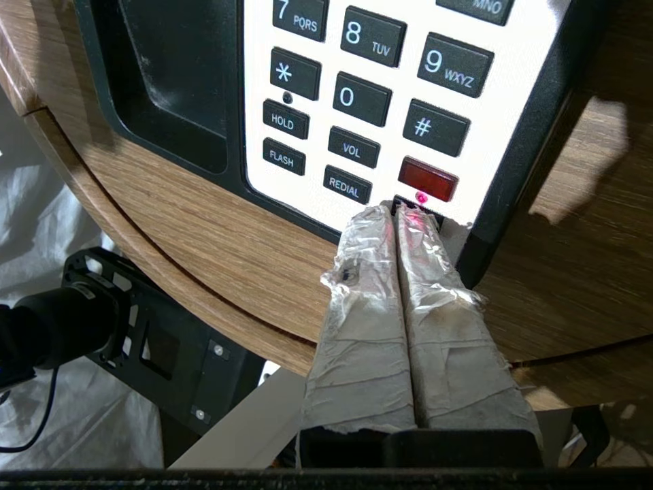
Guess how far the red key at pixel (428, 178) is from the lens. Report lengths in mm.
I'd estimate 105 millimetres.
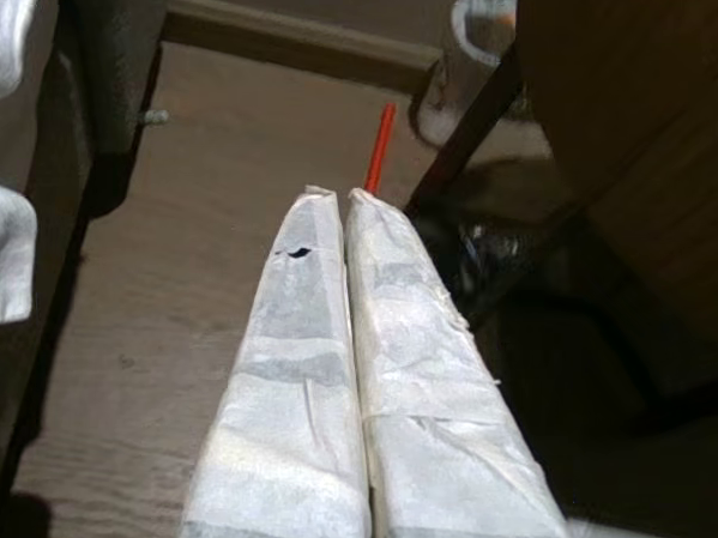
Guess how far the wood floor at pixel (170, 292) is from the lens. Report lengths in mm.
I'd estimate 855 millimetres.
